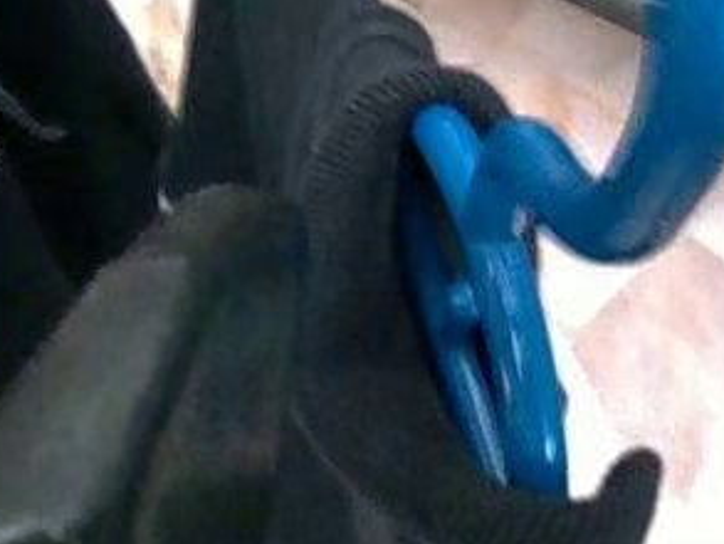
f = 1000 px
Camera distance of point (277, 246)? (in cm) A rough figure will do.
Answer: 9 centimetres
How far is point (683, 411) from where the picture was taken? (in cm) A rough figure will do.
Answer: 97 centimetres
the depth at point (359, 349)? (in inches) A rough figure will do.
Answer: 5 inches
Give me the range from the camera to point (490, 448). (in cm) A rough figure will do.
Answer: 11 centimetres
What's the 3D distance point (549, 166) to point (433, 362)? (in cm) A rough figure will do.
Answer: 4 centimetres
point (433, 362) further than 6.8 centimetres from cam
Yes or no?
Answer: yes
